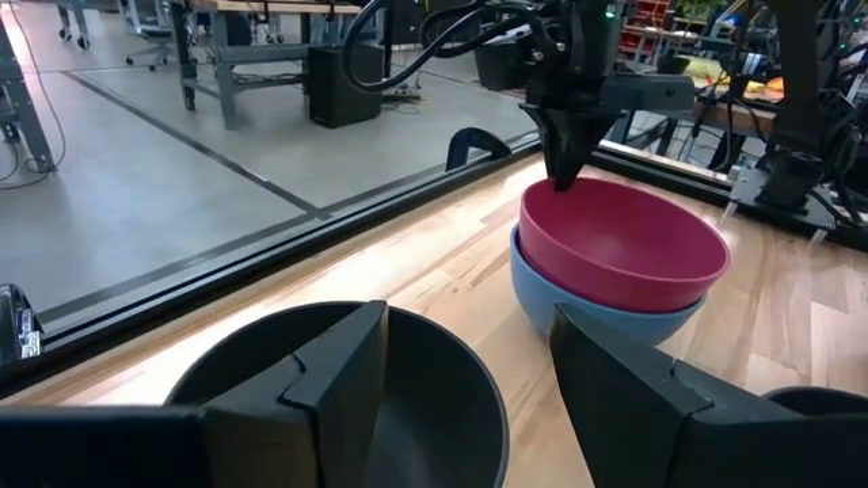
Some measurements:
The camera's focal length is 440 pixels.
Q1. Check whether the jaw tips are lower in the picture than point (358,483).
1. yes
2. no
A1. 2

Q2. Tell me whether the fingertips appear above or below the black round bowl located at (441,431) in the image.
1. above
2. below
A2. 1

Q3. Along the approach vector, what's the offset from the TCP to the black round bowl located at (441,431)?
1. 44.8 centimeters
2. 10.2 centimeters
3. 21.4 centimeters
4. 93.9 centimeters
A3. 2

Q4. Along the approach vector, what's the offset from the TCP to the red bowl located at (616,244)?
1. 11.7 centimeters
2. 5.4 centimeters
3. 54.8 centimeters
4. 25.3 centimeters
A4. 4

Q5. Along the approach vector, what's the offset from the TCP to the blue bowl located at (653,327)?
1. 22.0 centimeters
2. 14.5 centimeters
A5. 2

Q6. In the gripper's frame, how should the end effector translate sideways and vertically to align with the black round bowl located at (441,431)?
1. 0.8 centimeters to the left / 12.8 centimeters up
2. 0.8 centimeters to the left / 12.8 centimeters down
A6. 2

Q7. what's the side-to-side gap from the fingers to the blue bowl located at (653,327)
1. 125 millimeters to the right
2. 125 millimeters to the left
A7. 1

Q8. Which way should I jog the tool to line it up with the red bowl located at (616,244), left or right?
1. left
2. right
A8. 2

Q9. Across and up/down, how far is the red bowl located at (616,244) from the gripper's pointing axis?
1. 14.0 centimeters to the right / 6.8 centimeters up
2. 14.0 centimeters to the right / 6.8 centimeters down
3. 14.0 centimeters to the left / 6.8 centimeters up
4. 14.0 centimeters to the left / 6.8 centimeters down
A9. 2

